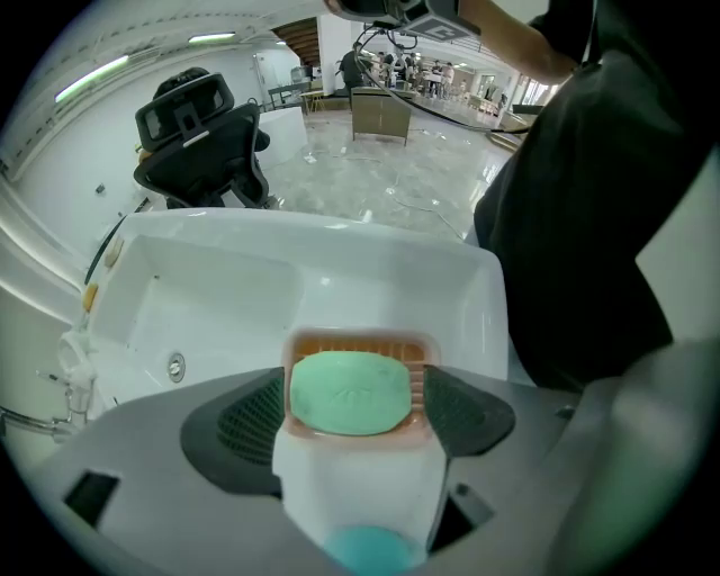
How do the spot at pixel (390,219) and the spot at pixel (318,134) compare, which is closer to the camera?

The spot at pixel (390,219) is closer.

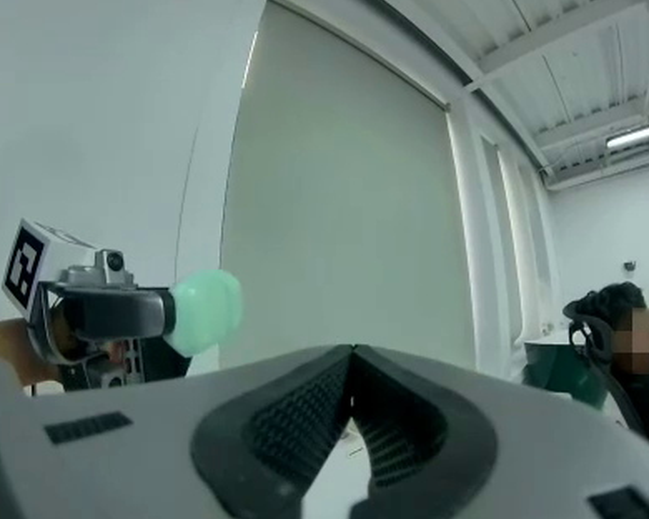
How do the soap @ (210,310) and the spot at pixel (525,378) compare, which is closer to the camera?

The soap @ (210,310) is closer.

